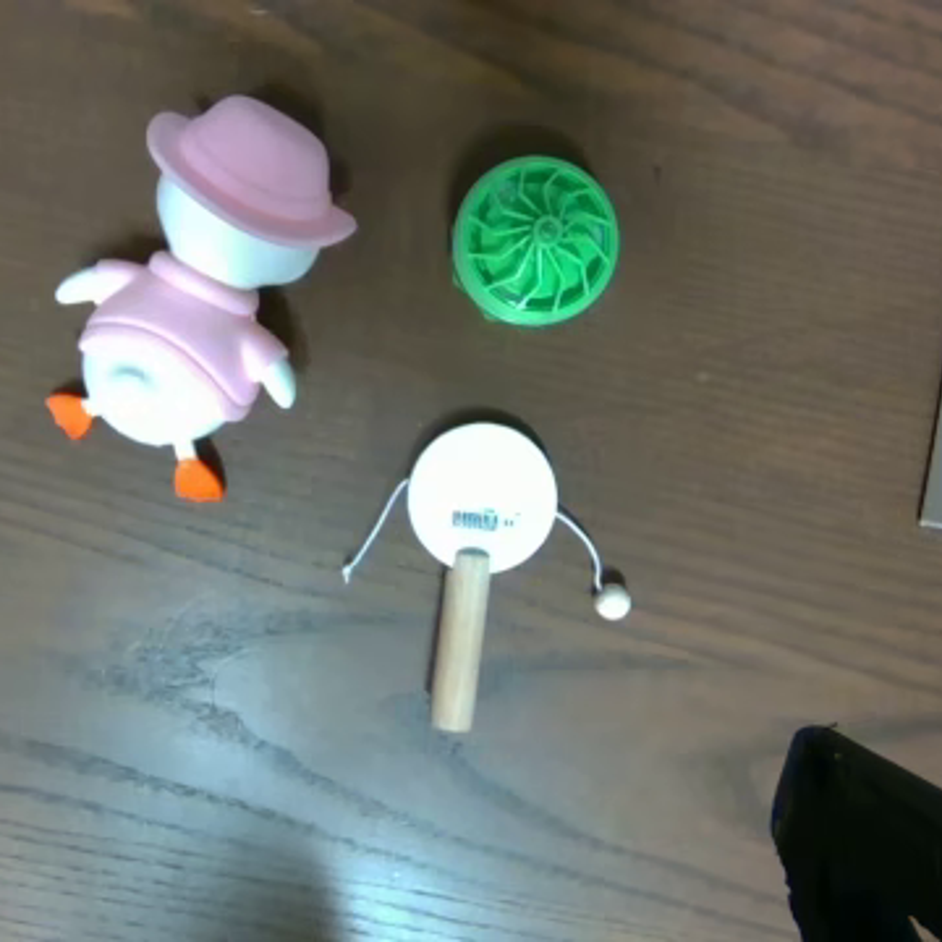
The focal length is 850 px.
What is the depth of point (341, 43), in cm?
28.1
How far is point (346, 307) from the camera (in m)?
0.288
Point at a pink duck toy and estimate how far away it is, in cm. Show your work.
Location: (181, 362)
Edges: (125, 434), (298, 126)
Apparent size = sqrt((298 - 125)**2 + (434 - 126)**2) = 353 px
Actual size ~ 10.2 cm
Distance from the camera = focal length * actual size / apparent size = 850 * 10.2 / 353 = 24.6 cm
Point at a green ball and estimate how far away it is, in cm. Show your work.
Location: (537, 236)
Edges: (535, 158), (535, 325)
Apparent size = 325 - 158 = 167 px
Actual size ~ 5.1 cm
Distance from the camera = focal length * actual size / apparent size = 850 * 5.1 / 167 = 26.0 cm
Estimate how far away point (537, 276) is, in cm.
25.8
